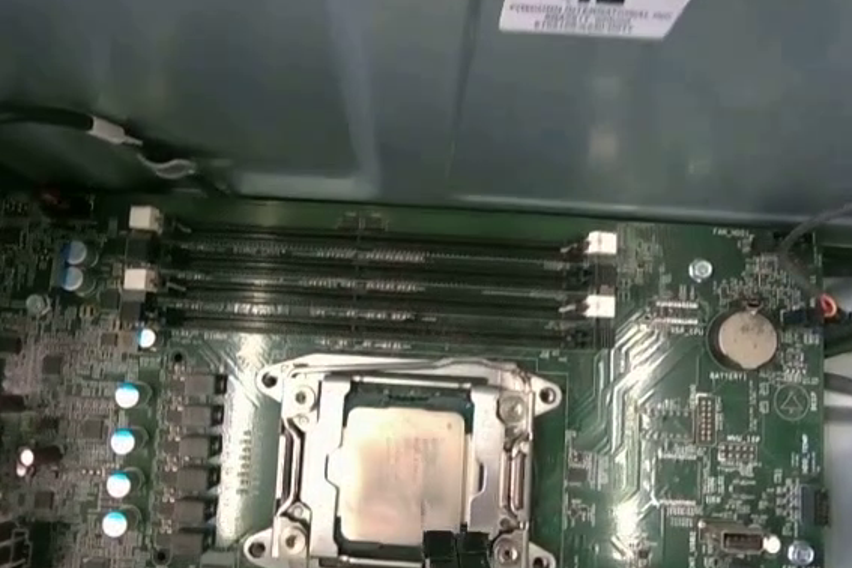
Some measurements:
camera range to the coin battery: 199 millimetres
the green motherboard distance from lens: 201 millimetres
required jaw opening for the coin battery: 22 millimetres
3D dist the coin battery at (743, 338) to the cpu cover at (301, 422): 150 millimetres
